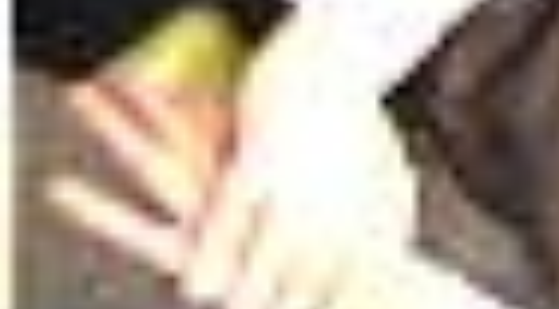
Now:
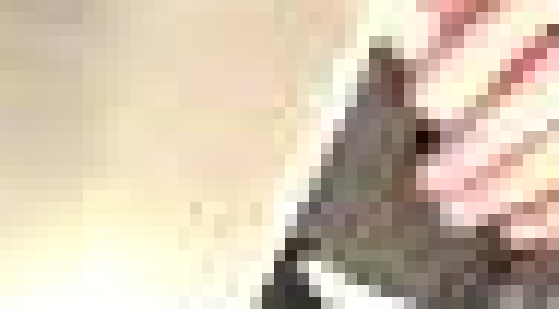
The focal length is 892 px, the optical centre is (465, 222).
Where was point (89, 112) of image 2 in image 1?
out of view
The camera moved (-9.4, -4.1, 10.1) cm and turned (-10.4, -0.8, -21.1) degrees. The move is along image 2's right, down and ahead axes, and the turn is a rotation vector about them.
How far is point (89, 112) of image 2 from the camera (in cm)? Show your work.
Match in image 1: out of view, so can't triangulate
Depth ≈ 9.5 cm
